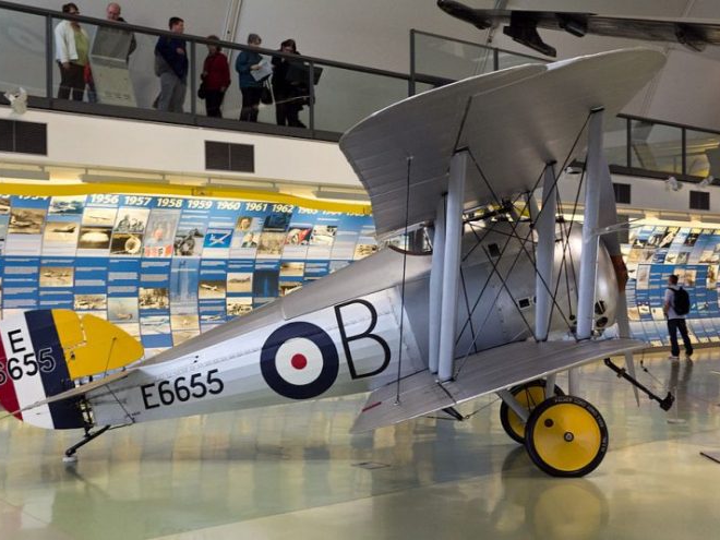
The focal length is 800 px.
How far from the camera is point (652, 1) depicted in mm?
16145

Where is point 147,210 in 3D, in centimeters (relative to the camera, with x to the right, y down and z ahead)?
(-237, -67, 890)

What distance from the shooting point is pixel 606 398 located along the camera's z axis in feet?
29.7

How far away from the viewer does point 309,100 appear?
9.44m

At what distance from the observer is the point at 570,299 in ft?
19.3

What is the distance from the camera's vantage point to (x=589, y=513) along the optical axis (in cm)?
450

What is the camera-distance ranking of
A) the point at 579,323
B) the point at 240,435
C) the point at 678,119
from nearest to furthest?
the point at 579,323 < the point at 240,435 < the point at 678,119

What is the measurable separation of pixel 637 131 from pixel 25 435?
10.4 metres

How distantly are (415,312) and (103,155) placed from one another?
3.83m

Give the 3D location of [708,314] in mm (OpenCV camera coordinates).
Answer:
(7021, 901, 16102)

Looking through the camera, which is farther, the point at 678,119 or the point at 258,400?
the point at 678,119

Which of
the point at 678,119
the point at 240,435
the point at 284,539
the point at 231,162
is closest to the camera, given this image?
the point at 284,539

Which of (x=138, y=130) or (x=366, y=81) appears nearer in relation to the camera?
(x=138, y=130)

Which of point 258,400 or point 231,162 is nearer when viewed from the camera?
point 258,400

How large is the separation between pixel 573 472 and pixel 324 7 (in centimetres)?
964

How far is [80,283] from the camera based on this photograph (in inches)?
347

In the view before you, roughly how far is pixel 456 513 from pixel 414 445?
6.82 ft

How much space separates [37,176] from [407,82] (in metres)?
4.78

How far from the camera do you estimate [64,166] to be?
7709 millimetres

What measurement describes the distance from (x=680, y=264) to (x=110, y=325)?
12223mm

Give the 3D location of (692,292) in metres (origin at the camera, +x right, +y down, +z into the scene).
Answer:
(6.53, 0.45, 15.72)

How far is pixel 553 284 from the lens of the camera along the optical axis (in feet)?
18.9

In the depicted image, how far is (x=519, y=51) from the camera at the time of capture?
15.3 m
